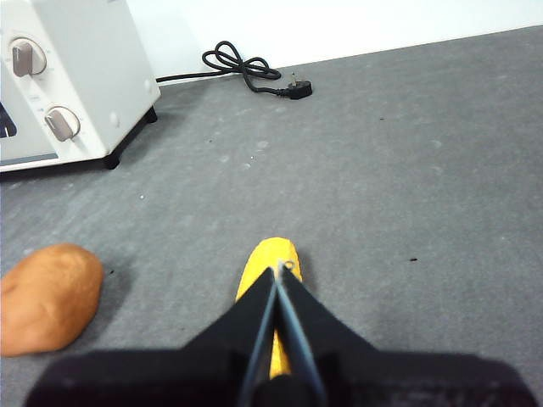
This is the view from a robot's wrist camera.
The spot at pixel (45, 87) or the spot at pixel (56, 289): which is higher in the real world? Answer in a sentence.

Of the spot at pixel (45, 87) and the spot at pixel (56, 289), the spot at pixel (45, 87) is higher.

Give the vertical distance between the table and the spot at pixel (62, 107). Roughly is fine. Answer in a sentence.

Relative to the table, the height of the spot at pixel (62, 107) is 10 cm.

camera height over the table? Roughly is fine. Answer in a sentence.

The camera is 21 cm above the table.

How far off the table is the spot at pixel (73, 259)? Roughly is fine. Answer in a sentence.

Measured up from the table, the spot at pixel (73, 259) is at 5 cm.

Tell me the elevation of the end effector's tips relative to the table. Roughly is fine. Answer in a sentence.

The tool tip's height over the table is 12 cm.

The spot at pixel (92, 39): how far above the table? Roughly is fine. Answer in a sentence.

Measured up from the table, the spot at pixel (92, 39) is at 15 cm.

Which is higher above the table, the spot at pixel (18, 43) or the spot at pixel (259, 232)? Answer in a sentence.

The one that's higher is the spot at pixel (18, 43).

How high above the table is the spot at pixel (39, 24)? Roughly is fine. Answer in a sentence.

The spot at pixel (39, 24) is 18 cm above the table.

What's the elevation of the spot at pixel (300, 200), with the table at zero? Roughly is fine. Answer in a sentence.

The spot at pixel (300, 200) is 0 cm above the table.

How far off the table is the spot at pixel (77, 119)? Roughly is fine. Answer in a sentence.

Relative to the table, the height of the spot at pixel (77, 119) is 8 cm.

